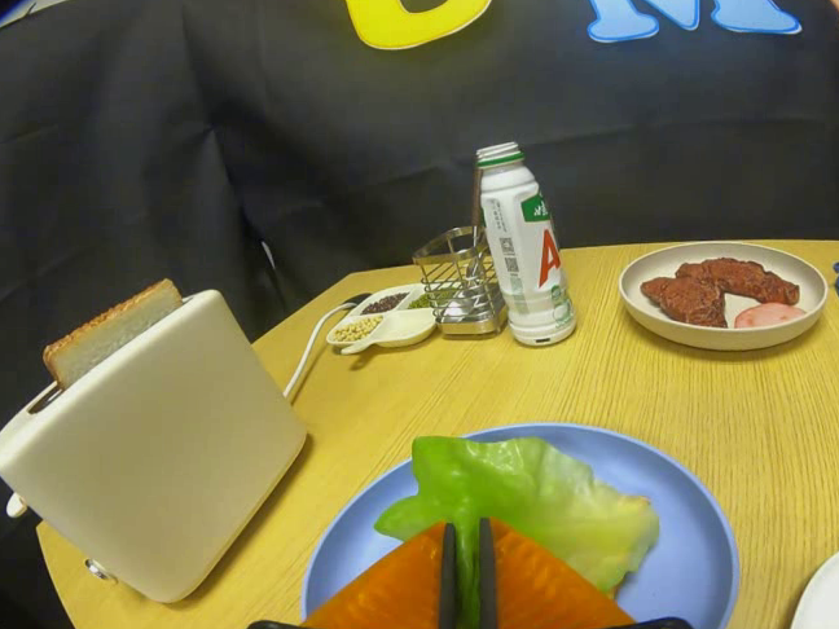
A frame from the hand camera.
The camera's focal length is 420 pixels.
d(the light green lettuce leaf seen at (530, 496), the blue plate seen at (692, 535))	9.1 cm.
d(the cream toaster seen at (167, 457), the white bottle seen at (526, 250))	32.5 cm.
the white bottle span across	5.7 cm.
